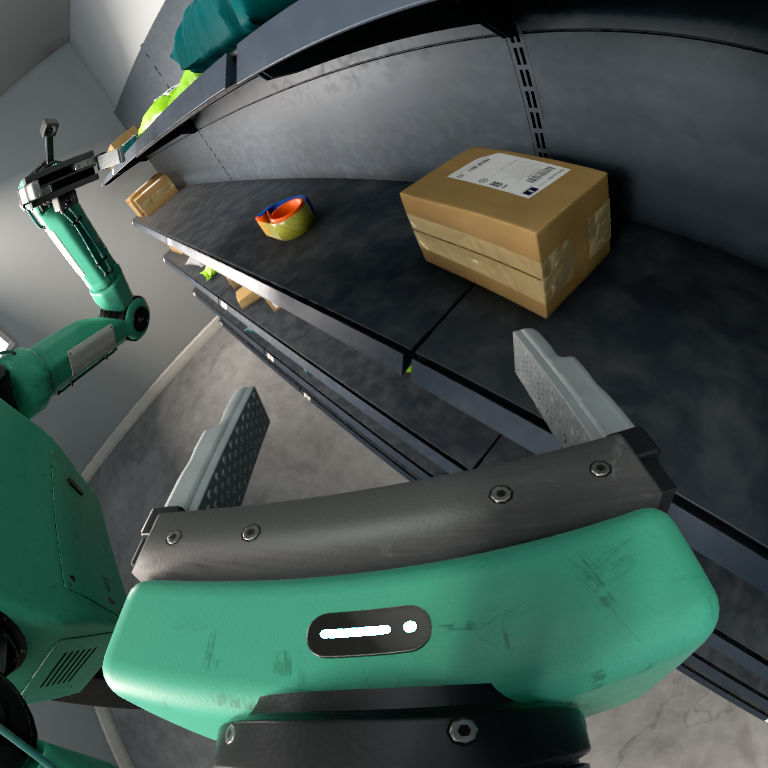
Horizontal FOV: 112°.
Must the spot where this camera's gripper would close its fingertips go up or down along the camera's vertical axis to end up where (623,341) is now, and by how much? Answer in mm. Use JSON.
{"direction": "up", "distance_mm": 41}

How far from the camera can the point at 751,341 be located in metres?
0.28

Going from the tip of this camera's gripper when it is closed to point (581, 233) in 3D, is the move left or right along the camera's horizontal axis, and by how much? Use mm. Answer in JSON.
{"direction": "right", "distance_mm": 209}

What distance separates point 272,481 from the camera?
1962mm

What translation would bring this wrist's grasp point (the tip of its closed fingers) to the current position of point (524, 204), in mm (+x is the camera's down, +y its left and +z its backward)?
(-176, -140, -183)

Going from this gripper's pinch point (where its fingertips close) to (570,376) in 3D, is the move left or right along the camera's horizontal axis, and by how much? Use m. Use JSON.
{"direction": "right", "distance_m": 0.059}

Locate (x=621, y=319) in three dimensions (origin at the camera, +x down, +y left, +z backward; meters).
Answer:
(-0.069, -0.252, -0.363)

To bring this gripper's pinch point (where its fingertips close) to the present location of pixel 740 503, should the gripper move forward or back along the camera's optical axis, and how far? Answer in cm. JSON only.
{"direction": "forward", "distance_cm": 5.3}

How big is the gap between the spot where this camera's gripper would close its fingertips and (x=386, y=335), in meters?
0.32

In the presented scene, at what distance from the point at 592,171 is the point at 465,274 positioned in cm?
20.5

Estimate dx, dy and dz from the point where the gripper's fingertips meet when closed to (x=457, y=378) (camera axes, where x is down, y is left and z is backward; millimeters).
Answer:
(-4, -78, -252)

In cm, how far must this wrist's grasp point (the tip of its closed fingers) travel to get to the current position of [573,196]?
31.0

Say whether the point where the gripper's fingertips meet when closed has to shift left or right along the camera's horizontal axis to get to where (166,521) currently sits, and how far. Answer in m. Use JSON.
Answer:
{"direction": "left", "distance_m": 0.053}

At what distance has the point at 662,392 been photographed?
0.992 feet

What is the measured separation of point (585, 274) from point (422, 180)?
0.764 feet

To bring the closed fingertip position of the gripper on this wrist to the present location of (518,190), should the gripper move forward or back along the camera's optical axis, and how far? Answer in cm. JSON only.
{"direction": "forward", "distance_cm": 20.1}

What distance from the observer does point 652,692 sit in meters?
0.81

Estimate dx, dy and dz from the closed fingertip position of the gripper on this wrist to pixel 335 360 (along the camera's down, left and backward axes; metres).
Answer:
(-0.060, 0.129, -0.870)

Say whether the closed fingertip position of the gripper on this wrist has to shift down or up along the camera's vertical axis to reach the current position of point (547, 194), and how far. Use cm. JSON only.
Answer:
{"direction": "up", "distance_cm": 19.0}

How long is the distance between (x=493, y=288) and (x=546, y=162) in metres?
0.17
